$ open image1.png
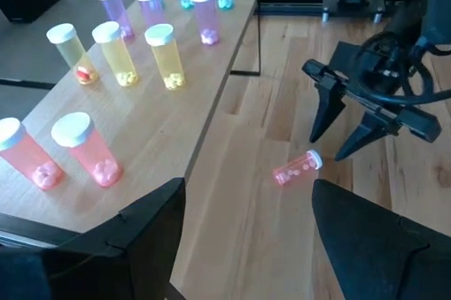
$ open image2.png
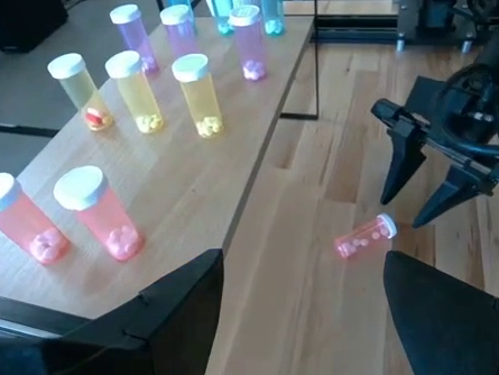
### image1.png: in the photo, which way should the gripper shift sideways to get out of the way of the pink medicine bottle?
left

